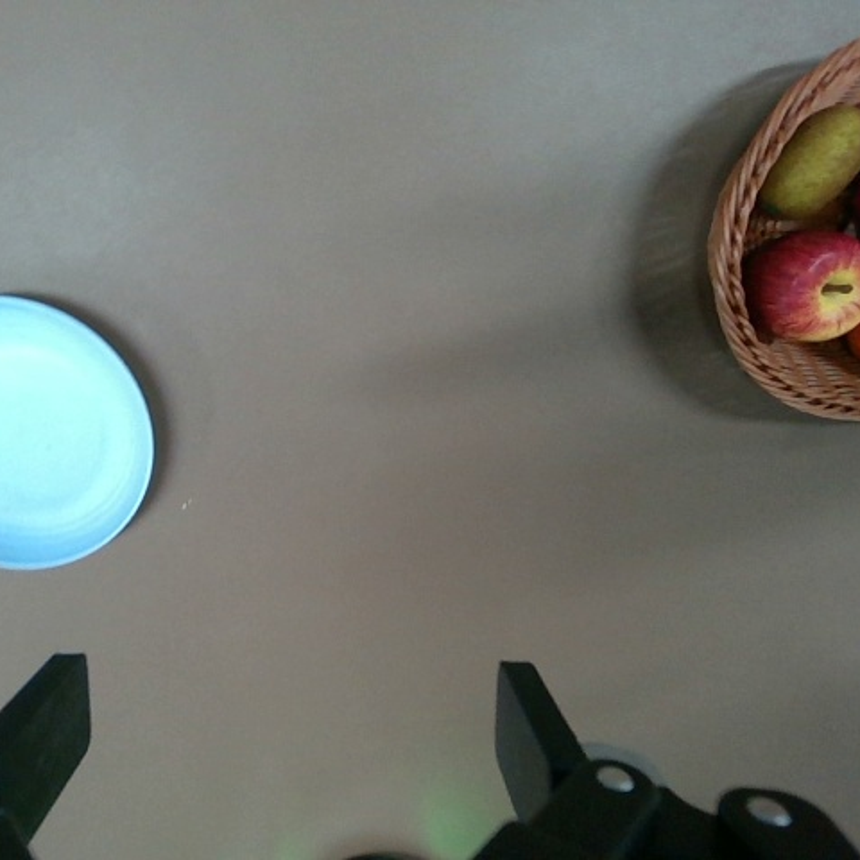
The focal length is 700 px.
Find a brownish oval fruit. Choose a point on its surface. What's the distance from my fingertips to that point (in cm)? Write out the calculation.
Where the fingertips would meet: at (293, 700), depth ~ 16.4 cm
Brownish oval fruit: at (817, 158), depth ~ 41.1 cm
Ahead = object depth - fingertip depth = 41.1 - 16.4 = 24.7 cm
Right of the fingertips ~ 29.7 cm
Down from the fingertips ~ -22.9 cm
Distance = sqrt(ahead**2 + right**2 + down**2) = sqrt(24.7**2 + 29.7**2 + (-22.9)**2) = 44.9 cm
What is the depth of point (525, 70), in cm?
44.8
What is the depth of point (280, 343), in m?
0.49
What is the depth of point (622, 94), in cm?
45.6
